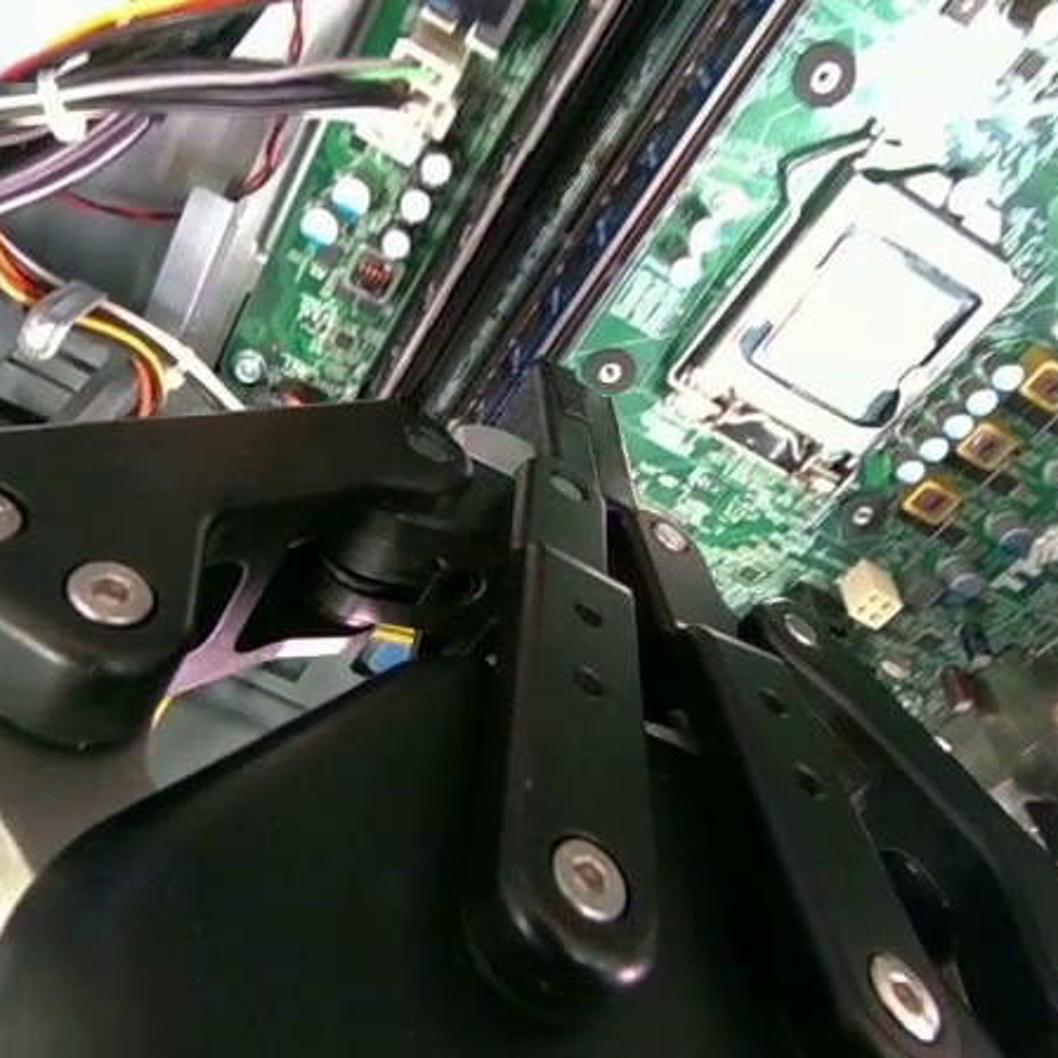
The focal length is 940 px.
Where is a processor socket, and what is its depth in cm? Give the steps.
Location: (874, 291)
Endpoints: (776, 422), (936, 211)
Size in the image = √((936 - 776)² + (422 - 211)²) = 265 px
True size ≈ 5.4 cm
Depth = focal length × true size / size in the image = 940 × 5.4 / 265 = 19.2 cm
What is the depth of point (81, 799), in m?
0.070
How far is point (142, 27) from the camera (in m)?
0.135
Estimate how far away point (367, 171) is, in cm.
19.3
